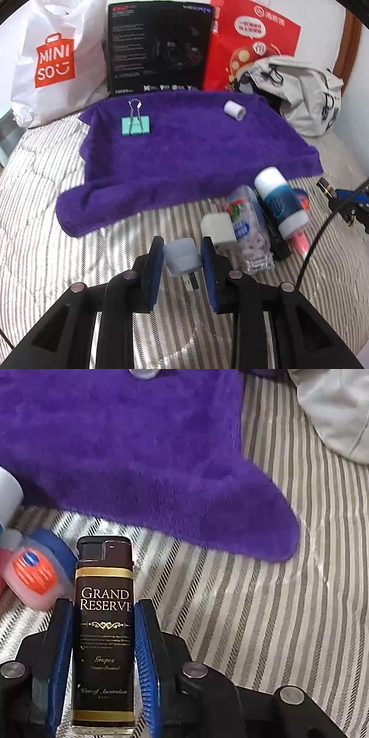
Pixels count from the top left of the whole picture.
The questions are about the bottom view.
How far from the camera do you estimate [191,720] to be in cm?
7.0

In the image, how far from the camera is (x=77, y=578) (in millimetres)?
120

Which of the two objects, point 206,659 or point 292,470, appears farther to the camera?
point 292,470

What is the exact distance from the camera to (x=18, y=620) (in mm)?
147

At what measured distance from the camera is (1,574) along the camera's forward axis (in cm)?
14.7

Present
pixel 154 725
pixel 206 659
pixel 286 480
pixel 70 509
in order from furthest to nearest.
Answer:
pixel 286 480 → pixel 70 509 → pixel 206 659 → pixel 154 725

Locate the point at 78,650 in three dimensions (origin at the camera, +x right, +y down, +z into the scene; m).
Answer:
(-0.036, 0.036, 0.108)

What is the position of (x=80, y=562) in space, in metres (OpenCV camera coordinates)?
(-0.041, 0.004, 0.123)

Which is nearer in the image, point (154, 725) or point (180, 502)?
point (154, 725)

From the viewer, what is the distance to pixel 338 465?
0.783 ft

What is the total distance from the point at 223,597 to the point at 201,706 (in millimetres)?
101

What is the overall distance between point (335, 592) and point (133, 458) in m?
0.155

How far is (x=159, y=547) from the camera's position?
0.178 meters

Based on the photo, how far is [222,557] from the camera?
0.180 metres

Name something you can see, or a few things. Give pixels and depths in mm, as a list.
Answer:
- small jar (35,574): 143 mm
- black lighter (104,631): 113 mm

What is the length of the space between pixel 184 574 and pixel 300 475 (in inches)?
4.75

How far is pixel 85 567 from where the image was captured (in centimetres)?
12.3

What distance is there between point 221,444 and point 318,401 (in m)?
0.113
